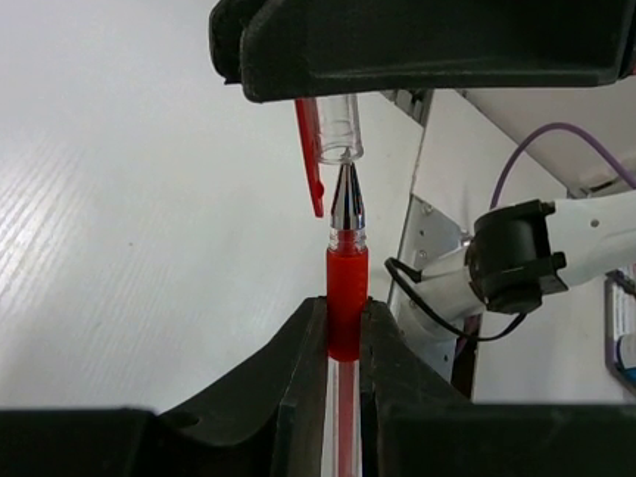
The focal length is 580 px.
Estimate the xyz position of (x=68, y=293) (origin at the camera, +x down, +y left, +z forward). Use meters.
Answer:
(0.037, 0.168, 0.404)

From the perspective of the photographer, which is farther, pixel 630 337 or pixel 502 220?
pixel 630 337

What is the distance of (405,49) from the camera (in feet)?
0.362

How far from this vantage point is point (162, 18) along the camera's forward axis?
528 millimetres

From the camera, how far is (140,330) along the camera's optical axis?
42.3cm

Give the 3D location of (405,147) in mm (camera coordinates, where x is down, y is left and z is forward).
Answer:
(-104, -102, 660)

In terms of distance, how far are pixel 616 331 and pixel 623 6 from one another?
75.9 centimetres

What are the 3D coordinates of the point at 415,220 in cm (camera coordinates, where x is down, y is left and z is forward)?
(-2.0, -10.7, 62.1)

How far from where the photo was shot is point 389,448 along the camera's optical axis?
0.107 ft

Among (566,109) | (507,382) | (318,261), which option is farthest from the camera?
(566,109)

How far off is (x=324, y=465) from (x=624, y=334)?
0.780 m

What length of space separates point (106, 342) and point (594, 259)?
0.363 m

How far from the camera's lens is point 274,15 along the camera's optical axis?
99mm

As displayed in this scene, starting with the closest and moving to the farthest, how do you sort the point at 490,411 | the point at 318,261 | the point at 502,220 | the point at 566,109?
the point at 490,411
the point at 502,220
the point at 318,261
the point at 566,109

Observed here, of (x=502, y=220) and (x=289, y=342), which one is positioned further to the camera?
(x=502, y=220)

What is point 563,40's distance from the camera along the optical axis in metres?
0.118

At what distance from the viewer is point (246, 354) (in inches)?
18.25

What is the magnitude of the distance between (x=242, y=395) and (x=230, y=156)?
44.9 cm

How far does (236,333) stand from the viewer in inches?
18.28

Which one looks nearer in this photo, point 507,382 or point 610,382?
point 507,382

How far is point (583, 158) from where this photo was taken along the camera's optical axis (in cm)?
79.7

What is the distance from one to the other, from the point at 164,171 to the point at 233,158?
6.7cm

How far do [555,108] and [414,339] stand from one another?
1.287 feet
